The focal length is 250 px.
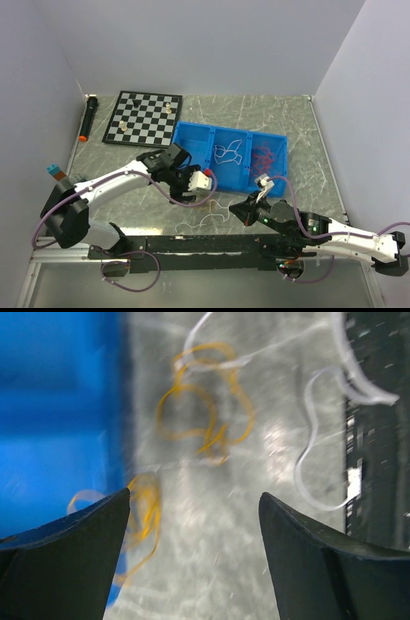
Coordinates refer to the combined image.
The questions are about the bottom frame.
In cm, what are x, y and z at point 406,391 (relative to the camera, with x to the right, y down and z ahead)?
(16.9, -6.3, 20.7)

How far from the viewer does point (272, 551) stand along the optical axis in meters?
0.118

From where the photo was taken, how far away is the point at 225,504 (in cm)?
24.0

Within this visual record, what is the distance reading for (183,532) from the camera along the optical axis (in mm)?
250

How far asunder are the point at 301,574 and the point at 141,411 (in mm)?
185

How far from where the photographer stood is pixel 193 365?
0.687 feet

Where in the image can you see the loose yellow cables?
(214,440)

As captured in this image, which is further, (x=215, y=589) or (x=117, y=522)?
(x=215, y=589)

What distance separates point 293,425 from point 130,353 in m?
0.152

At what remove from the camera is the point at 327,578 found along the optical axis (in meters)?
0.066

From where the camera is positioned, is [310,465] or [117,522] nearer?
[117,522]

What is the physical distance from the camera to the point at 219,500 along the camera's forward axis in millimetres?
240

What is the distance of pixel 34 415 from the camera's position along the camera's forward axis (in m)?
0.133

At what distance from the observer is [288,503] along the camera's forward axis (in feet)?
0.781

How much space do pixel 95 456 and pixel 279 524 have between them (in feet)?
0.428

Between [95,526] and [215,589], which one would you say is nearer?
[95,526]

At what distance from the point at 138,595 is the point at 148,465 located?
148 mm

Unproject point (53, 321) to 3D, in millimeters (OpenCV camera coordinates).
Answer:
(-124, -119, 202)
